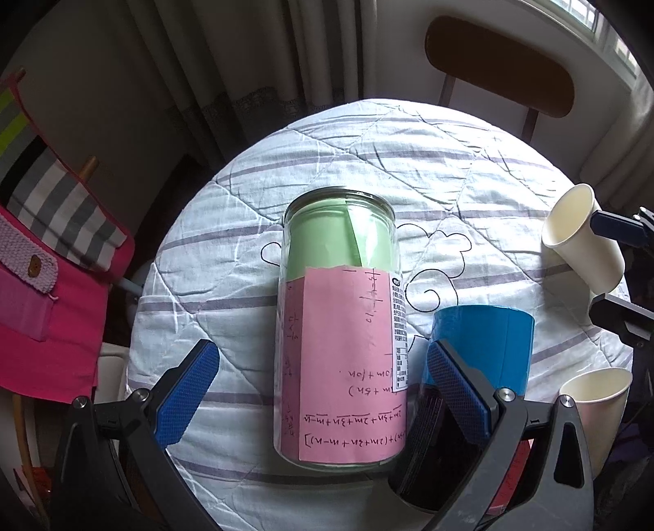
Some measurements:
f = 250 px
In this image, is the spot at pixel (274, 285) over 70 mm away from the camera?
yes
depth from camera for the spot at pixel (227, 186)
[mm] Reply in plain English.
The spot at pixel (227, 186) appears at a camera distance of 217 mm.
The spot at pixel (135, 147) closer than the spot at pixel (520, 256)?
no
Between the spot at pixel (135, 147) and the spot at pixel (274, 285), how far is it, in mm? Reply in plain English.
The straight-line distance between the spot at pixel (274, 285) and the spot at pixel (135, 147) is 1066 mm.
